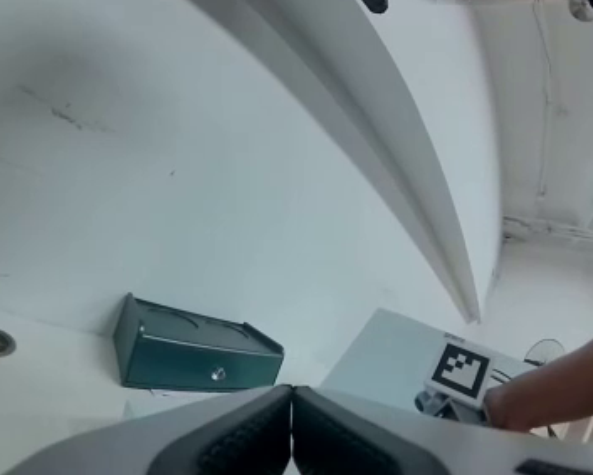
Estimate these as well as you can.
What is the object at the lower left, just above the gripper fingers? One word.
Box
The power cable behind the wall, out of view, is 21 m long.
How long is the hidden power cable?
21 m
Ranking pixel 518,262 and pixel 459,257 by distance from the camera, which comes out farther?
pixel 518,262
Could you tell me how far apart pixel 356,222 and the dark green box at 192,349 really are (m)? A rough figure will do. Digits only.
0.58
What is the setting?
It is an indoor room with plain white walls and a pale work surface.
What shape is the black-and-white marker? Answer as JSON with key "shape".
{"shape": "square"}
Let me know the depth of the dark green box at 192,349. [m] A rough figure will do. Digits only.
0.29
